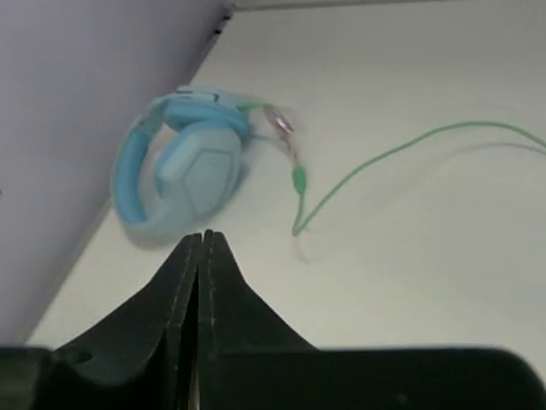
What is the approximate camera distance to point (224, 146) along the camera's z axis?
636 mm

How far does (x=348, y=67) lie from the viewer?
0.70 metres

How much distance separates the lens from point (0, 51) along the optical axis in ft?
2.33

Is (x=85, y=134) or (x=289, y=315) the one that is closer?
(x=289, y=315)

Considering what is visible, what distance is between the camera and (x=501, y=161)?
527 mm

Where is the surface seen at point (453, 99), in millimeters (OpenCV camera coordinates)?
(180, -106, 589)

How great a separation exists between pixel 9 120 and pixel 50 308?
259 mm

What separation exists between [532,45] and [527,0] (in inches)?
2.59

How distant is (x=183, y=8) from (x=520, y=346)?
0.69m

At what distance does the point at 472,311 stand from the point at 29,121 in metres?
0.60

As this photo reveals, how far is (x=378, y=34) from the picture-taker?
0.70 metres

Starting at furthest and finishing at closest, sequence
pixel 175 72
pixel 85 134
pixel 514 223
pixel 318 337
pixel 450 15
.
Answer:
pixel 175 72 → pixel 85 134 → pixel 450 15 → pixel 318 337 → pixel 514 223

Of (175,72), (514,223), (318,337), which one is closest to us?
(514,223)

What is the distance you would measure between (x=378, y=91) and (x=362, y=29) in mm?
115

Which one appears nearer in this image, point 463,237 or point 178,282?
point 178,282

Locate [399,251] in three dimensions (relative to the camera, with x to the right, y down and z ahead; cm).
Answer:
(11.3, 4.1, 53.5)

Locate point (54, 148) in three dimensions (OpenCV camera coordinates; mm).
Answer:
(-310, -81, 793)

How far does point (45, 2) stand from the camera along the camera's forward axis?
73.9cm

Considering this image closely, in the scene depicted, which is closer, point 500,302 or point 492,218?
point 500,302

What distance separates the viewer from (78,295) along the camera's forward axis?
0.75 metres

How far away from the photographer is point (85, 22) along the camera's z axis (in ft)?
2.57

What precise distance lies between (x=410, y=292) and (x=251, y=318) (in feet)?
1.44

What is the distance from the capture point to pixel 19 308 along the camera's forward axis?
2.655 feet
